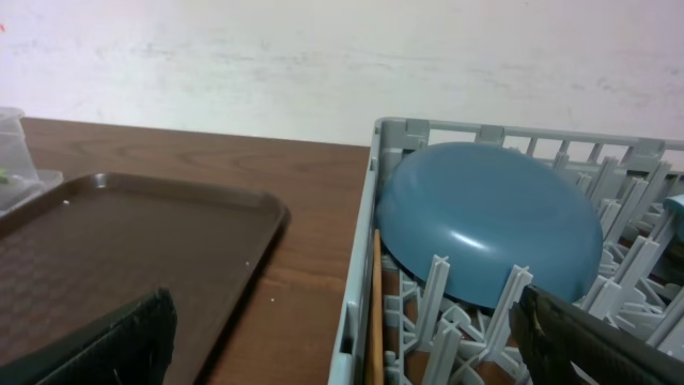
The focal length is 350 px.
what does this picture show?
a blue bowl sits upside down in a grey plastic dish rack, next to a dark brown tray on a table.
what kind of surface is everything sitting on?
a brown wood-look tabletop
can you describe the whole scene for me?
a grey dish rack with upright prongs stands on the right side of a brown table, holding an overturned blue bowl. a dark brown tray lies to the left, with part of a clear plastic container at the edge of the view. there's a pale wall behind, and two dark gripper fingers poke in at the bottom corners.
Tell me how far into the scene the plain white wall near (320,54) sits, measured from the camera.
54.7 cm
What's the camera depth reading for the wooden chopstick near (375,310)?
25.0 cm
